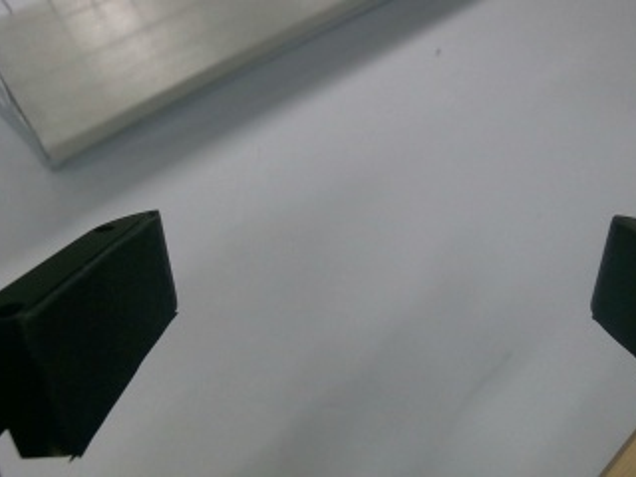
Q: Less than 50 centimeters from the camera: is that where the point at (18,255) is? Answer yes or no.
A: Yes.
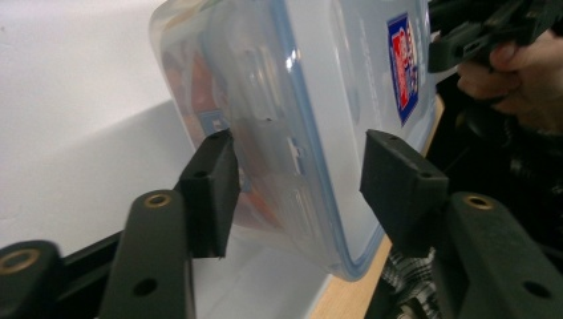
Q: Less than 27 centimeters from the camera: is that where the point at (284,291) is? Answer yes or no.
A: Yes.
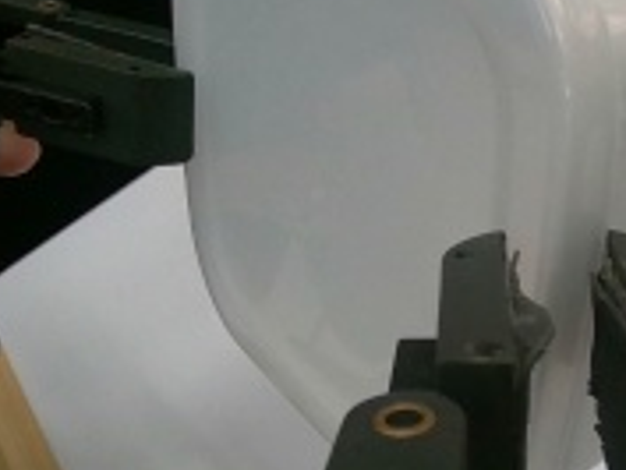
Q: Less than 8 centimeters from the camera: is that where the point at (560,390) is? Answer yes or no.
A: No.
